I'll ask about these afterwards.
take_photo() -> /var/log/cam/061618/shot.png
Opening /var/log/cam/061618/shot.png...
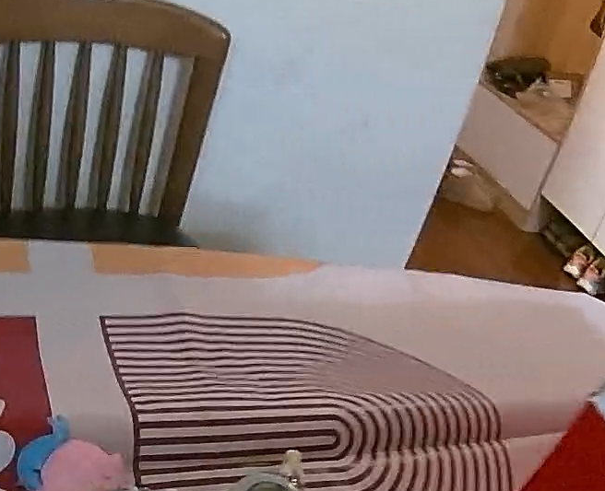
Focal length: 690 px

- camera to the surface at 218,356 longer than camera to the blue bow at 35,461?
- yes
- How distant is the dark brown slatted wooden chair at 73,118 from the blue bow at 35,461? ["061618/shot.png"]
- around 0.85m
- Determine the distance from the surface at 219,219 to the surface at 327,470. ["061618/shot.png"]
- around 0.94m
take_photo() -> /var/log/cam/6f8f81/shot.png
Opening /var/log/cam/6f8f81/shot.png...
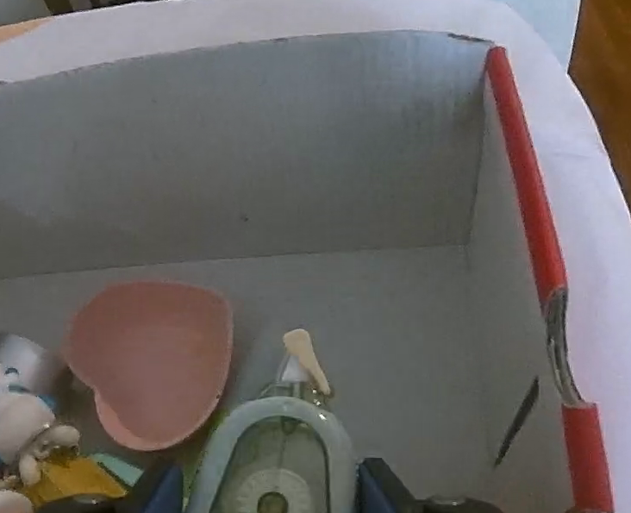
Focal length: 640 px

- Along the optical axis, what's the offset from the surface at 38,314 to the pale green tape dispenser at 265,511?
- around -0.15m
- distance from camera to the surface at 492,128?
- around 0.19m
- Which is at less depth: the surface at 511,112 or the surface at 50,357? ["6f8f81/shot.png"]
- the surface at 511,112
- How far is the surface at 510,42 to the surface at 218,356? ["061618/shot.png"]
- around 2.96m
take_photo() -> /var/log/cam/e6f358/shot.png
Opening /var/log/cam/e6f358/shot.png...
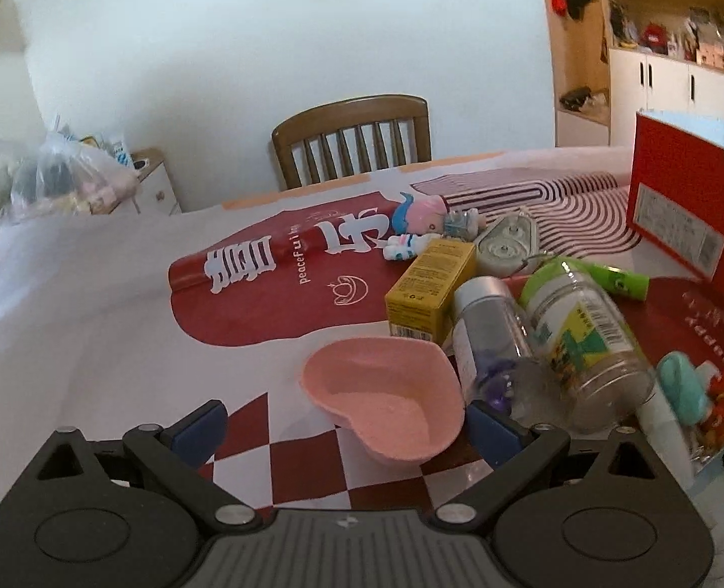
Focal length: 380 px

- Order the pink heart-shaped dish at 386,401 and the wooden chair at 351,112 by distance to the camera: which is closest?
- the pink heart-shaped dish
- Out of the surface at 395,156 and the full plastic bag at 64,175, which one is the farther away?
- the surface at 395,156
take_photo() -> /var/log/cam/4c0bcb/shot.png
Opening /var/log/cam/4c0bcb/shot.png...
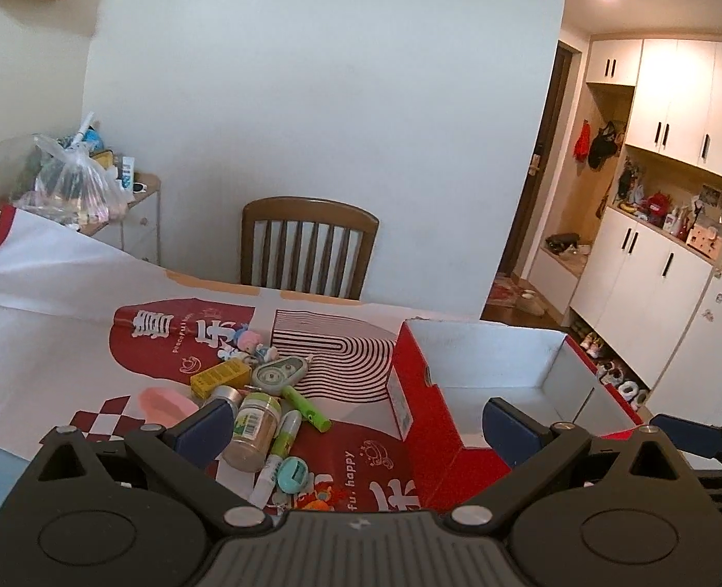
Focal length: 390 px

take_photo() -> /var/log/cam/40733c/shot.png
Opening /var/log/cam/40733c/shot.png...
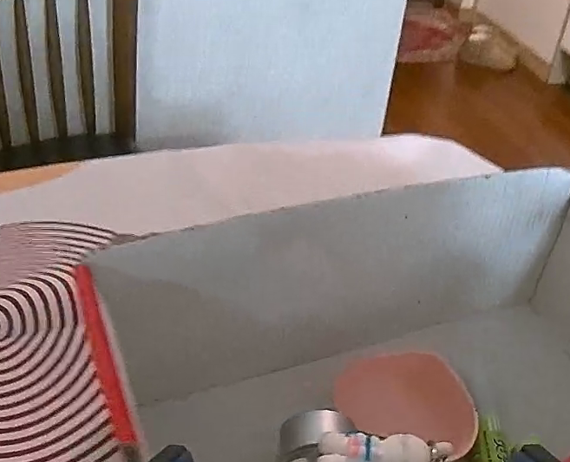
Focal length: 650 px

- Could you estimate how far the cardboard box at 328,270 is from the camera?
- around 0.33m
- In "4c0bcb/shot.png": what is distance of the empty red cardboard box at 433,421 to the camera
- around 0.37m
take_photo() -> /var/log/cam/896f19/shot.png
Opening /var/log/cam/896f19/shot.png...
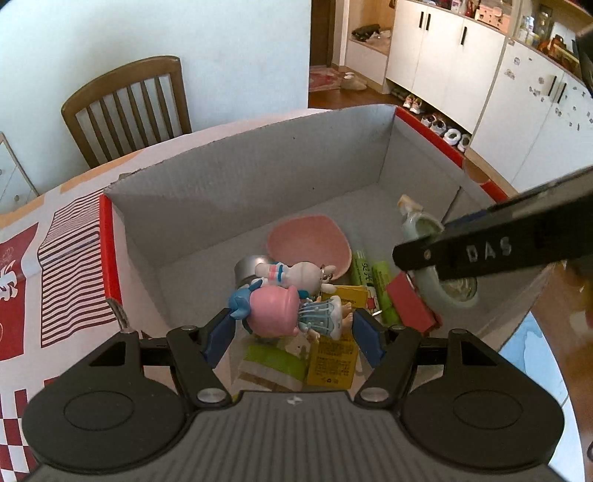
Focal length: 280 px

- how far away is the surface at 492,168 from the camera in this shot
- around 1.48m
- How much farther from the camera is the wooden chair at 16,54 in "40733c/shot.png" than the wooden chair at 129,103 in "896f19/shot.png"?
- 0.25m
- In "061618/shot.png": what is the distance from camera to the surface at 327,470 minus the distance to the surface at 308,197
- around -0.96m
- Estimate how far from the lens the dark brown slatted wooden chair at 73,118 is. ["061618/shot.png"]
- around 1.02m
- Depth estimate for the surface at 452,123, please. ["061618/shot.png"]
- around 1.32m
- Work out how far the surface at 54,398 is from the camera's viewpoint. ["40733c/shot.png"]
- around 0.33m
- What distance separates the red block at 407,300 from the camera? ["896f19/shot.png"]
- around 0.20m
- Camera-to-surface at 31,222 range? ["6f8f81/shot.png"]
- around 0.26m
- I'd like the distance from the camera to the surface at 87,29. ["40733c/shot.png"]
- around 1.05m
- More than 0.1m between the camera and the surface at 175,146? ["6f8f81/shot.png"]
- yes
